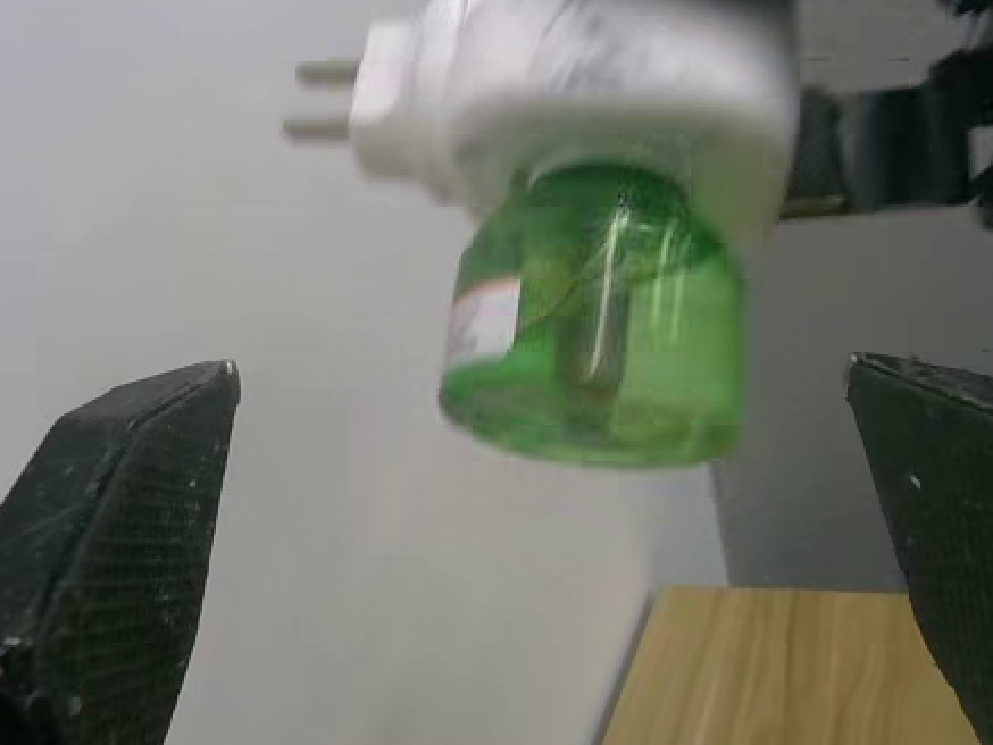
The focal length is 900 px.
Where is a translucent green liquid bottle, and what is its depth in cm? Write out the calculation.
Location: (596, 337)
Endpoints: (584, 462), (615, 167)
Size in pixels = sqrt((615 - 584)^2 + (462 - 167)^2) = 297 px
Physical size ≈ 3.7 cm
Depth = focal length * physical size / size in pixels = 900 * 3.7 / 297 = 11.2 cm
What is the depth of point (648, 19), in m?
0.104
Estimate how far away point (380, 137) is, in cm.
12.2
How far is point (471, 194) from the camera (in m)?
0.122
